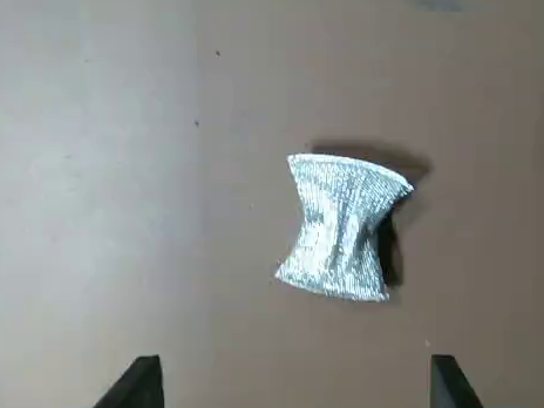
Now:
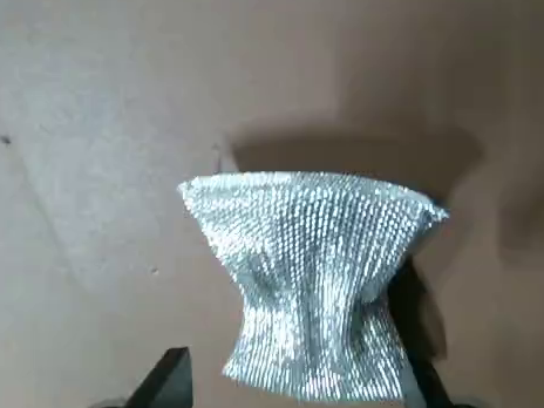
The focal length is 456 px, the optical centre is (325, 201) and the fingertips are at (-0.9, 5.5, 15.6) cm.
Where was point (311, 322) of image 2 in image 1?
[339, 236]
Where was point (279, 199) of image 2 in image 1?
[339, 168]
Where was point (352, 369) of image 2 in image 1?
[355, 272]
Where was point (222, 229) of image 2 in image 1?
[305, 180]
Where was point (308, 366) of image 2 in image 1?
[332, 264]
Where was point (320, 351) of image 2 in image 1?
[340, 255]
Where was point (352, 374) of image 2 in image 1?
[354, 275]
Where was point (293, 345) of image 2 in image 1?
[326, 251]
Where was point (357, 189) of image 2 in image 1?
[372, 169]
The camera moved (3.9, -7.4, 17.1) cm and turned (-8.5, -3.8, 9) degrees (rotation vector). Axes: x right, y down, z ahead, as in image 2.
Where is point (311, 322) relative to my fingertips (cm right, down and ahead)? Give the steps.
Match in image 1: (339, 236)
Lens distortion: small
With the camera's turn undone = (339, 236) rotated by (8.5, 3.8, -9) degrees = (369, 163)
Disparity in y = 163 - 322 = -159 px
Pixels from centre = 163 - 201 = -38 px
Depth = (focal length × move down - pixels from centre × move ahead) / disparity = (456 × (-7.4) - (-38) × 17.1) / (-159) = (-3374.4 - (-649.8)) / (-159) = -2724.6 / (-159) = 17.1 cm
Right of the camera = (x - centre x) × depth / focal length = (311 - 325) × 17.1 / 456 = -0.5 cm
Down from the camera = (y - centre y) × depth / focal length = (322 - 201) × 17.1 / 456 = 4.5 cm
Offset = (right, down, depth) - fingertips = (-0.5, 4.5, 17.1) - (-0.9, 5.5, 15.6) = (0.4, -1.0, 1.5) cm
Would the fingertips close on that exact spot? no
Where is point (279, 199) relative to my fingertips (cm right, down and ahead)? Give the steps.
Match in image 1: (339, 168)
Lens distortion: small
With the camera's turn undone = (339, 168) rotated by (8.5, 3.8, -9) degrees = (359, 94)
Disparity in y = 94 - 199 = -105 px
Pixels from centre = 94 - 201 = -107 px
Depth = (focal length × move down - pixels from centre × move ahead) / disparity = (456 × (-7.4) - (-107) × 17.1) / (-105) = (-3374.4 - (-1829.7)) / (-105) = -1544.7 / (-105) = 14.7 cm
Right of the camera = (x - centre x) × depth / focal length = (279 - 325) × 14.7 / 456 = -1.5 cm
Down from the camera = (y - centre y) × depth / focal length = (199 - 201) × 14.7 / 456 = -0.1 cm
Offset = (right, down, depth) - fingertips = (-1.5, -0.1, 14.7) - (-0.9, 5.5, 15.6) = (-0.6, -5.6, -0.9) cm
Would the fingertips close on that exact spot? no
